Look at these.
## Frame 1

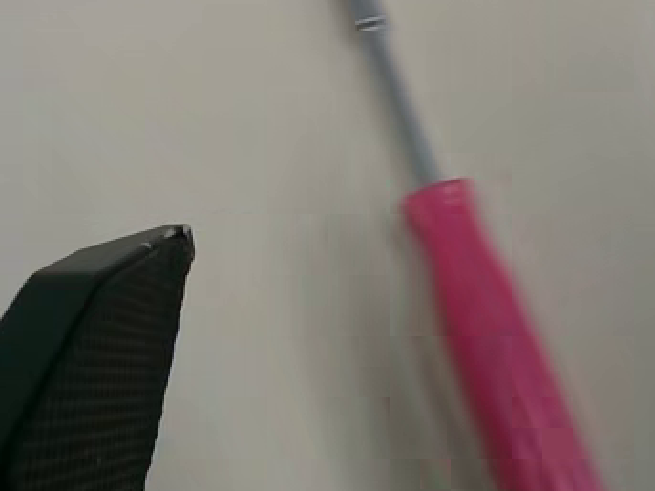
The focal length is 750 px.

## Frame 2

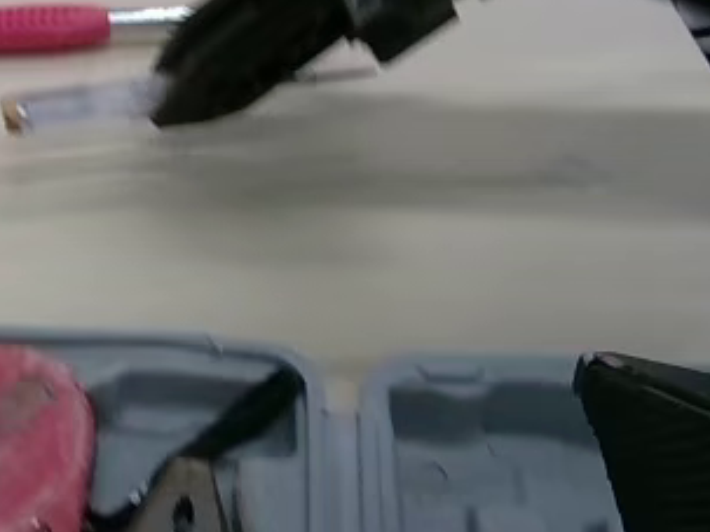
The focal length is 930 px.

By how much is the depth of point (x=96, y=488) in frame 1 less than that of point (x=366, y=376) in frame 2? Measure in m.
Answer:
0.162 m
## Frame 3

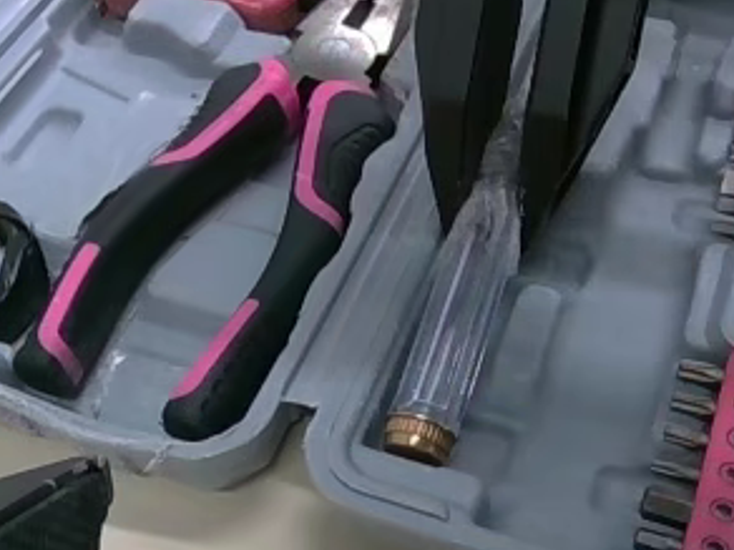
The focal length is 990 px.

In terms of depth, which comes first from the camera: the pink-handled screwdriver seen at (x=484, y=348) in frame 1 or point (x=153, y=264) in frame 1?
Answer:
point (x=153, y=264) in frame 1
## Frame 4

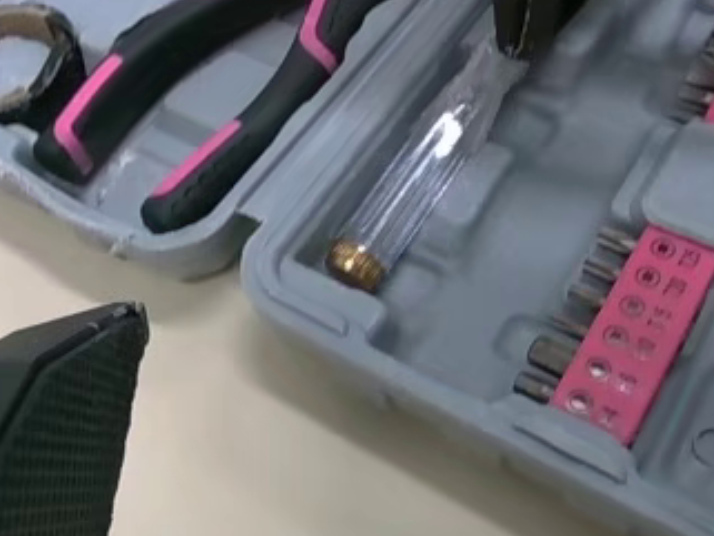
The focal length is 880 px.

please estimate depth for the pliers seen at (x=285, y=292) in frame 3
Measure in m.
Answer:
about 0.205 m
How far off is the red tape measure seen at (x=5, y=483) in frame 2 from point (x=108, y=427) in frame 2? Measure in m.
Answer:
about 0.032 m
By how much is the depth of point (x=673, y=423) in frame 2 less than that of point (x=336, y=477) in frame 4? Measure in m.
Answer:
0.088 m
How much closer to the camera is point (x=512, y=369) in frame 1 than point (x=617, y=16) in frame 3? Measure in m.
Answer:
0.030 m
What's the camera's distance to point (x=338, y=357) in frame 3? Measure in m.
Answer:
about 0.195 m
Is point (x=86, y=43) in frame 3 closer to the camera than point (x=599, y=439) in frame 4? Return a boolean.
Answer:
false
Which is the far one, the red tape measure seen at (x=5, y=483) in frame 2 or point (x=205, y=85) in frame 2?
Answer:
point (x=205, y=85) in frame 2
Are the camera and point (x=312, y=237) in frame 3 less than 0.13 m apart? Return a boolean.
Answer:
false
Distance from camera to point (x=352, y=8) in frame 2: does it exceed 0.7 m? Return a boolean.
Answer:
false
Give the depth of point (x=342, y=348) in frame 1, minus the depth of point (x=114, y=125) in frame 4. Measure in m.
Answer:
-0.034 m
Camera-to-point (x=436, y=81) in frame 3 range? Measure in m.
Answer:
about 0.201 m
